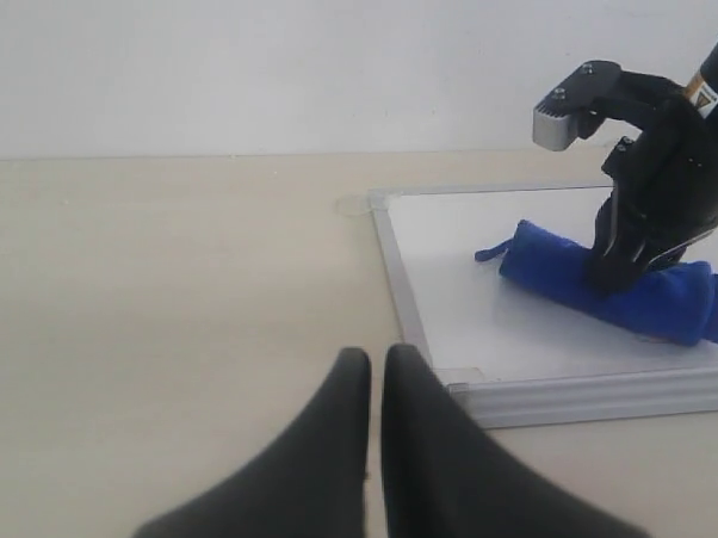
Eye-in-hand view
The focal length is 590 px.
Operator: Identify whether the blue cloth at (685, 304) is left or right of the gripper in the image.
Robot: Right!
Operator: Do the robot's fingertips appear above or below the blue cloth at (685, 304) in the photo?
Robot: Below.
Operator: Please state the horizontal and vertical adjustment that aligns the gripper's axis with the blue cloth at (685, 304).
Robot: Right by 7.9 inches, then down by 3.7 inches.
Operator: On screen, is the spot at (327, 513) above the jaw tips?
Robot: No.
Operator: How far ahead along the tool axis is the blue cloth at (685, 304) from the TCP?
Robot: About 10.1 inches.
